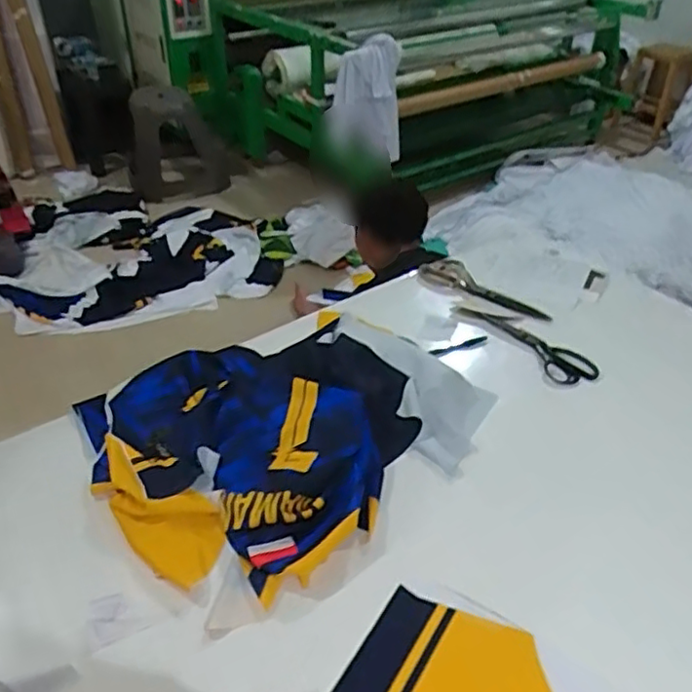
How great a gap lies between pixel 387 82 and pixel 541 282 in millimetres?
1755

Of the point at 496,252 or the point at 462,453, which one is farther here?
the point at 496,252

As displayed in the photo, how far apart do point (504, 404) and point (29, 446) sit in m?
0.629

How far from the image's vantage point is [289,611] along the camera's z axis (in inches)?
25.62

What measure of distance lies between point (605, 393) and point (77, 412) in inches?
28.93

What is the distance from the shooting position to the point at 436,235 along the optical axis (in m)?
2.885

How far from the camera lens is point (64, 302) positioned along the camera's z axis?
2289 millimetres

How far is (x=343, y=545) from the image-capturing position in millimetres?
705

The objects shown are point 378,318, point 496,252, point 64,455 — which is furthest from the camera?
point 496,252

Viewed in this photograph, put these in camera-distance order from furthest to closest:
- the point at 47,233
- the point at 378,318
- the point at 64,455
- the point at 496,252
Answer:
the point at 47,233 → the point at 496,252 → the point at 378,318 → the point at 64,455

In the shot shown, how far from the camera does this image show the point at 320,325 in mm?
1031

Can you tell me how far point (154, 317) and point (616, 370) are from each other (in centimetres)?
178.0

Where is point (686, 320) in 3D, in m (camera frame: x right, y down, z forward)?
(0.564, -0.043, 1.068)

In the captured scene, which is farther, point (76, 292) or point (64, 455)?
point (76, 292)

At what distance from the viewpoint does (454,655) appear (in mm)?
611

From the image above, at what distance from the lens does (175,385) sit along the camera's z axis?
33.55 inches

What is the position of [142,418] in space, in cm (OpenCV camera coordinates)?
(-26.0, 9.3, 82.7)

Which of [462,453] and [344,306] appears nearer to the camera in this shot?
[462,453]

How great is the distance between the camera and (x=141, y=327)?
7.739 ft

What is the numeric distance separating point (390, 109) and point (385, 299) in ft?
5.873

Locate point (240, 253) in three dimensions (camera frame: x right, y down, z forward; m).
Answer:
(-0.441, -0.384, 2.689)

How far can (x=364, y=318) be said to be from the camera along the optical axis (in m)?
1.038

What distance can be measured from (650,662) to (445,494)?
0.268 meters
